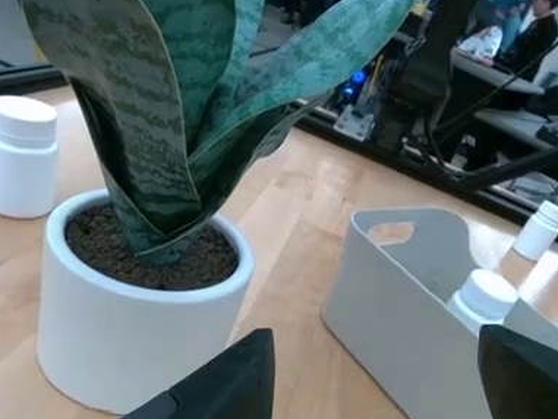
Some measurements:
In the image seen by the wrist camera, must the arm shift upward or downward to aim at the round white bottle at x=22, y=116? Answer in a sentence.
To line up on the round white bottle at x=22, y=116, the camera view shows the gripper should go up.
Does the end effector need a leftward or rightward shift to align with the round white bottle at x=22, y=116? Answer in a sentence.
Aligning the TCP with the round white bottle at x=22, y=116 requires a shift to the left.
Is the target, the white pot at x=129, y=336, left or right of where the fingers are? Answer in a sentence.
In the photo, the white pot at x=129, y=336 is found to the left of the gripper.
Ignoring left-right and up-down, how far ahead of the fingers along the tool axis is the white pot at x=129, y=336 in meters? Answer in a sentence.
The fingertips would draw level with the white pot at x=129, y=336 after a forward move of 0.084 m.
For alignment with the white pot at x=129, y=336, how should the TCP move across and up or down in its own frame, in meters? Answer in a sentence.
The in-plane displacement from the gripper axis to the white pot at x=129, y=336 amounts to 0.097 m to the left and 0.046 m down.
